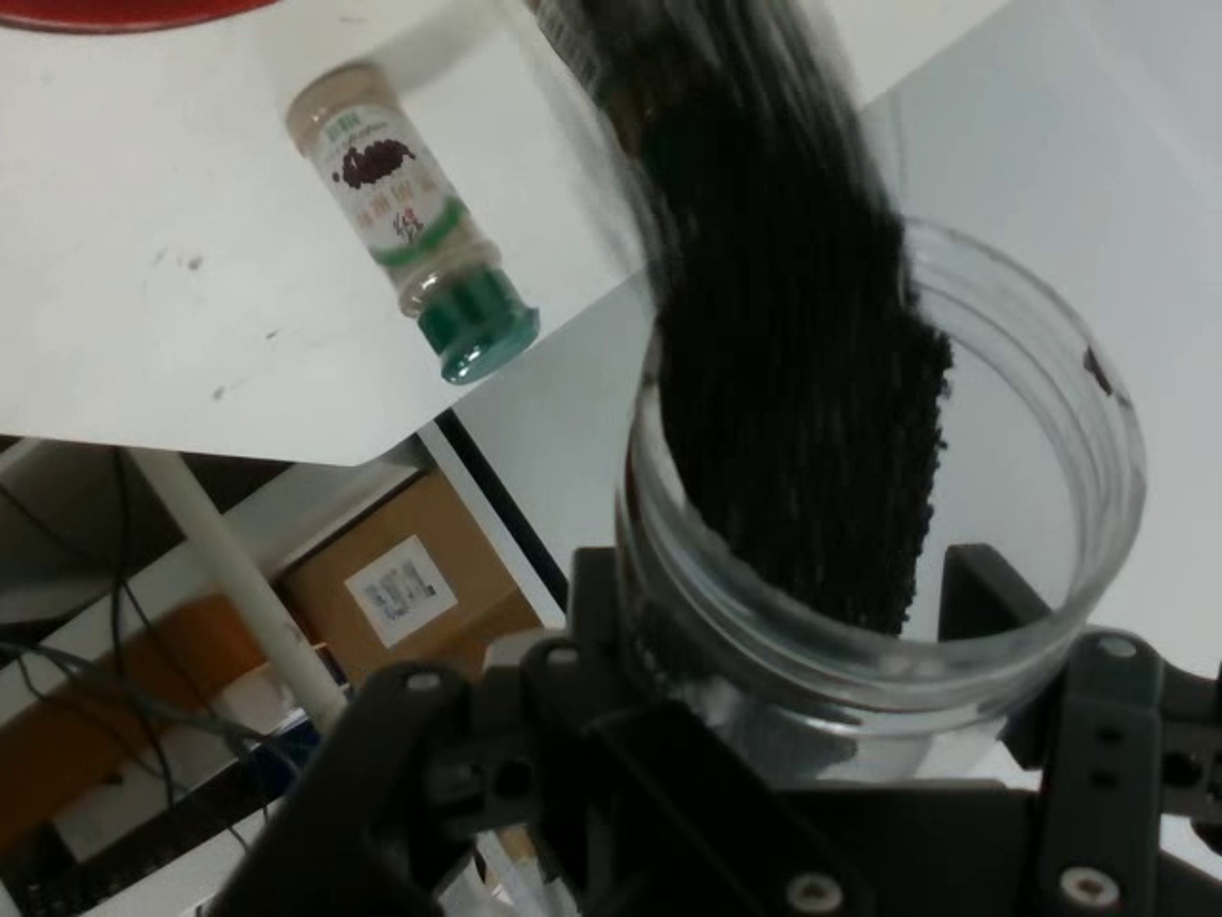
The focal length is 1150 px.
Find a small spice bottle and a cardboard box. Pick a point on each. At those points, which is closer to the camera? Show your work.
Small spice bottle: pixel (407, 214), depth ≈ 36.5 cm
Cardboard box: pixel (411, 585), depth ≈ 134.2 cm
Compare the depths: 36.5 < 134.2
Answer: small spice bottle
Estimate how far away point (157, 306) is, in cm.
43.7
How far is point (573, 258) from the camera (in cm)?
69.1
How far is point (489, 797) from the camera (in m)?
0.137
